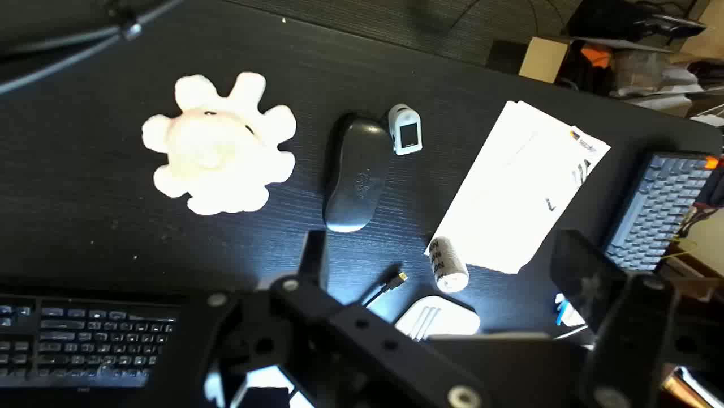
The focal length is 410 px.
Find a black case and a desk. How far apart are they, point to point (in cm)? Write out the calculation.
Black case: at (357, 175), depth ≈ 54.9 cm
Desk: at (113, 238), depth ≈ 54.3 cm
Offset across the image ≈ 32.8 cm
Depth offset = 54.9 − 54.3 = 0.6 cm
Total distance = √(offset across the image² + depth offset²) = √(32.8² + 0.6²) = 32.8 cm
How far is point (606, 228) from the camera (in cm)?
81.2
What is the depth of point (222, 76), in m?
0.481
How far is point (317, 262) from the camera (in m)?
0.130
